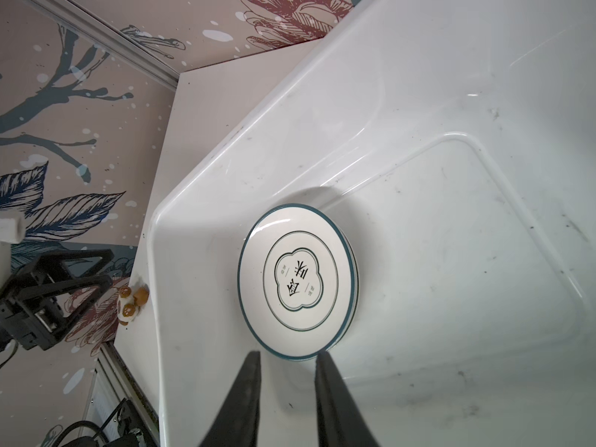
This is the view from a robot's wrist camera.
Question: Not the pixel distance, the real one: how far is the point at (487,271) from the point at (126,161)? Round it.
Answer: 0.78m

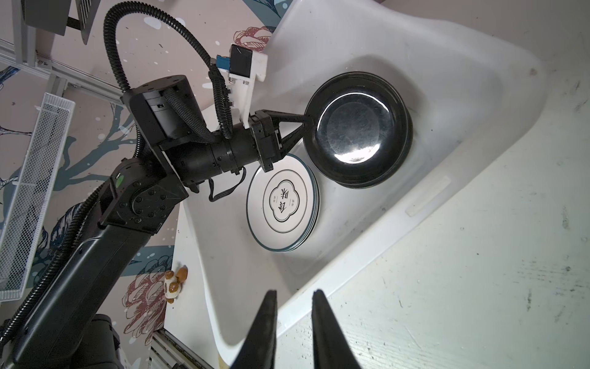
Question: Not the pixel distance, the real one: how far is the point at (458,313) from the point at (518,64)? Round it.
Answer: 0.25m

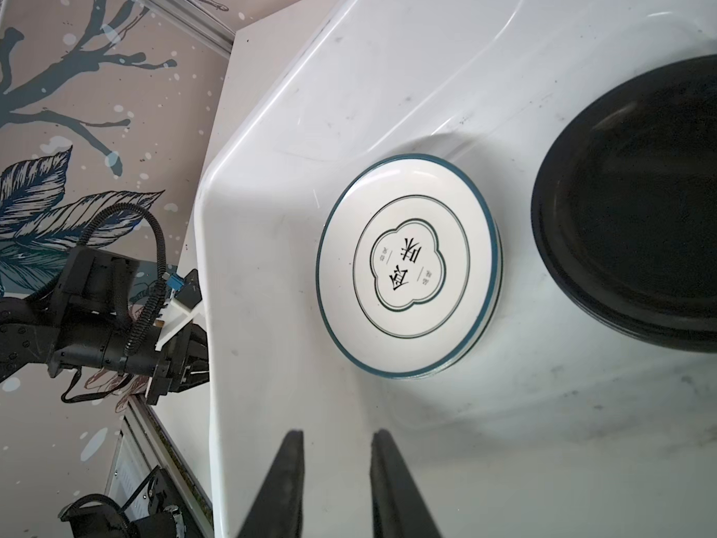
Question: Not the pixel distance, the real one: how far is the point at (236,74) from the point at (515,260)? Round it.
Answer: 0.60m

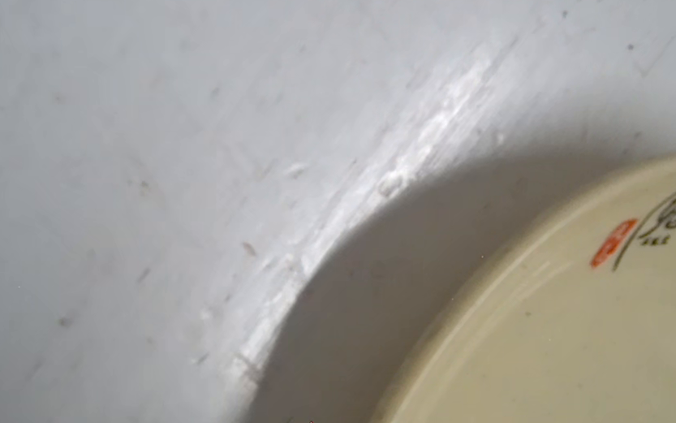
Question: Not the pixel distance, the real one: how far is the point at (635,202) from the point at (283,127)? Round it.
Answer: 0.07m

